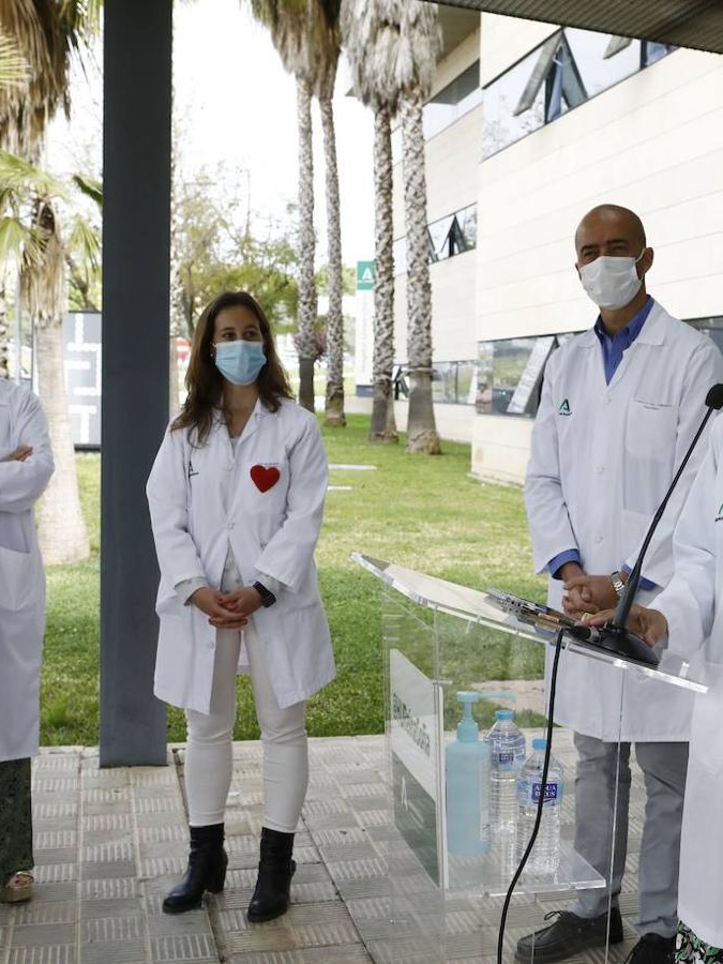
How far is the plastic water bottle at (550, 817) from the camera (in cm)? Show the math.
Edge pixels: (541, 735), (535, 882)
Real span ≈ 29.0 cm
Apparent span = sqrt((541 - 535)^2 + (882 - 735)^2) = 147 px
Focal length ≈ 1270 px
Depth = focal length * real span / apparent span = 1270 * 29.0 / 147 = 250.5 cm
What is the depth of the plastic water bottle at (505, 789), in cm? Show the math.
Edge pixels: (505, 708), (505, 871)
Real span ≈ 32.2 cm
Apparent span = 871 - 708 = 163 px
Depth = focal length * real span / apparent span = 1270 * 32.2 / 163 = 250.9 cm
